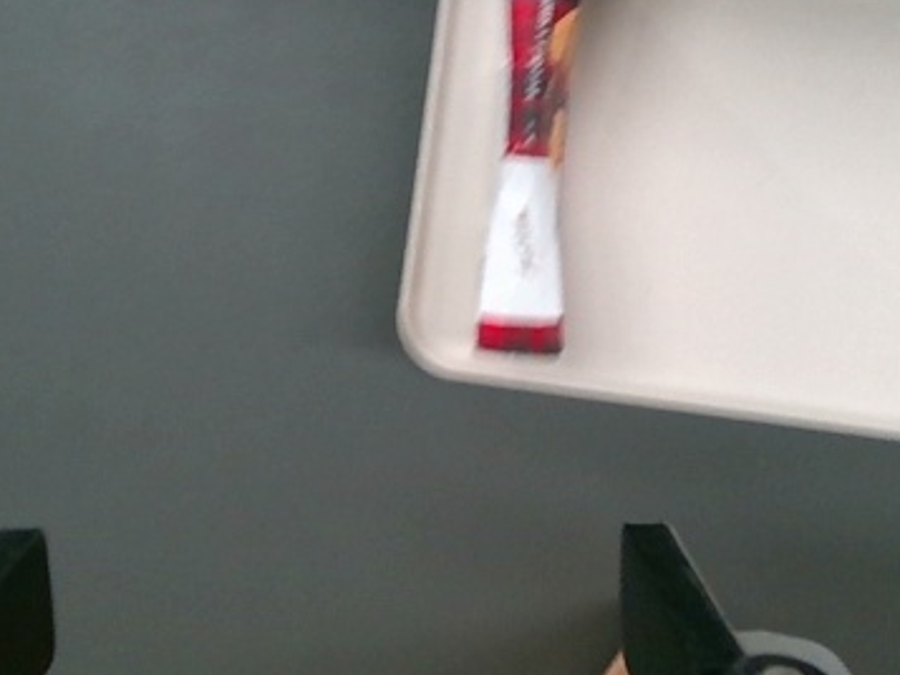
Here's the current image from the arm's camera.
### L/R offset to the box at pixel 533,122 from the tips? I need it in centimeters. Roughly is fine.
7 centimeters to the right

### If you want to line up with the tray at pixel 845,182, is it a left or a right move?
Right

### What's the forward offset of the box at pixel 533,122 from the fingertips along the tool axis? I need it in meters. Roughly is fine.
0.28 meters

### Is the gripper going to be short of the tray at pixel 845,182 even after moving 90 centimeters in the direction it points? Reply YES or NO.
NO

